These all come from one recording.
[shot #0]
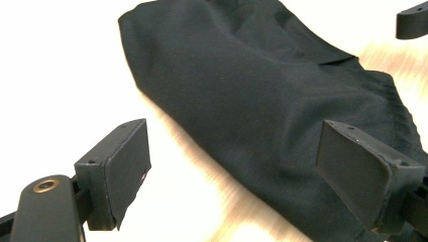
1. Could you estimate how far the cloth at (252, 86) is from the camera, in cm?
About 13.0 cm from the camera.
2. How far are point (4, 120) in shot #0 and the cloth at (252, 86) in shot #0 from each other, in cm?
About 18.3 cm, straight-line.
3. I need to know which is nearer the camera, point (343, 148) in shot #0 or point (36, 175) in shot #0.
Point (343, 148) in shot #0 is closest.
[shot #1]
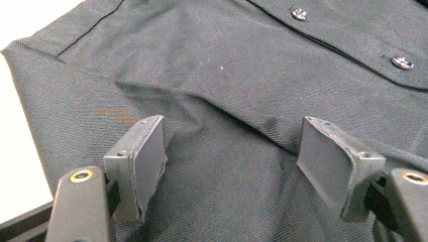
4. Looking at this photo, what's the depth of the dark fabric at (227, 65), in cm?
Estimated at 14.0 cm.
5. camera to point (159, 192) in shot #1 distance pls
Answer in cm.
9.6 cm.
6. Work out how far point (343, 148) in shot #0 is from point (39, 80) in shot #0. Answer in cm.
About 22.7 cm, straight-line.
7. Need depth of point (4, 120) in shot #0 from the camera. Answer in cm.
Looks like 16.2 cm.
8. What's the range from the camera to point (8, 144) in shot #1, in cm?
Roughly 11.1 cm.
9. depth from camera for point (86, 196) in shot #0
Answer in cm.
Point (86, 196) in shot #0 sits about 6.3 cm away.
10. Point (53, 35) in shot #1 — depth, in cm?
Roughly 14.7 cm.
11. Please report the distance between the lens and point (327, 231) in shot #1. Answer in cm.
8.9 cm from the camera.
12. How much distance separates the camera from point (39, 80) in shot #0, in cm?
18.5 cm.
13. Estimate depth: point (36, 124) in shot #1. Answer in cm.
I'd estimate 10.1 cm.
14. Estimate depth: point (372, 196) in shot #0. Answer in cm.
Around 6.4 cm.
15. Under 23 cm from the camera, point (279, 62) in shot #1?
yes
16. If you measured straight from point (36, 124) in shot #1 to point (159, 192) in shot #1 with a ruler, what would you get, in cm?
Around 6.6 cm.
